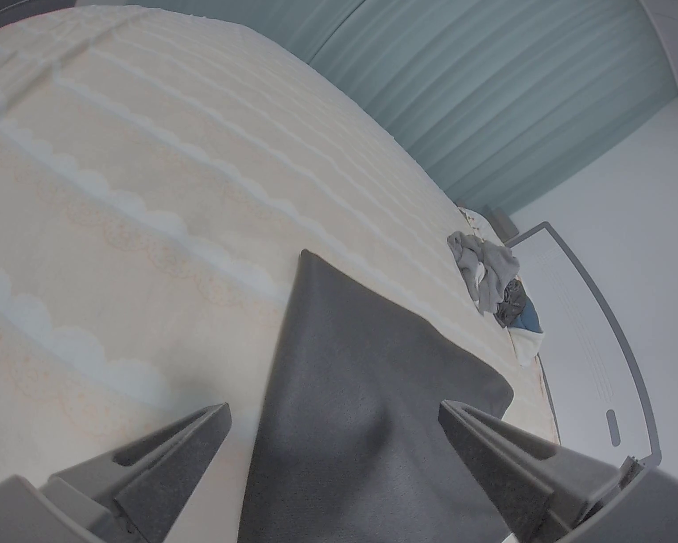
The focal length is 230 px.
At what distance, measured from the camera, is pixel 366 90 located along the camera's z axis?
1.151m

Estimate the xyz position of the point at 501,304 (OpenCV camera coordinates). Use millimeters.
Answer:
(449, 82, 548)

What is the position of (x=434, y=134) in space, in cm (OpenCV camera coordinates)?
(58.1, -85.2, 125.9)

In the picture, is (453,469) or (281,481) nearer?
(281,481)

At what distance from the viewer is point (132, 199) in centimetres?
10.1

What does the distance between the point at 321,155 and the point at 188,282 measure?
257mm

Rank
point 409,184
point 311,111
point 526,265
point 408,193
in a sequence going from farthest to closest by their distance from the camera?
point 526,265 > point 409,184 > point 408,193 > point 311,111

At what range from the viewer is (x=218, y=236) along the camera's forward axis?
12.9 centimetres

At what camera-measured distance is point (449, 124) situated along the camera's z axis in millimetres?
1199

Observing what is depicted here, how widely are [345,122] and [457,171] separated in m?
1.200

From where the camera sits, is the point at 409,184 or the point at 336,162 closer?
the point at 336,162

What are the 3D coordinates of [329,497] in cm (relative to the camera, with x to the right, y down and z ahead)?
(-0.4, 10.4, 7.6)

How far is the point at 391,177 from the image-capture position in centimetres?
49.7

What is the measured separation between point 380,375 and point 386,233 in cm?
20.1

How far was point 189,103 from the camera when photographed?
0.176 m

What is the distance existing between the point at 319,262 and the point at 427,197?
636 millimetres

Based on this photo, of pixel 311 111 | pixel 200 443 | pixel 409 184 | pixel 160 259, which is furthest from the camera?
pixel 409 184

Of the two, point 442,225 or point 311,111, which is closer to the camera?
point 311,111

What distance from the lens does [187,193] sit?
0.424 ft

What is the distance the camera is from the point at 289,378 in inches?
3.95

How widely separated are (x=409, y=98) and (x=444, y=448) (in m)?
1.562

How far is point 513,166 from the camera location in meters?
1.269

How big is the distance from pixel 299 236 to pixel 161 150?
124 millimetres
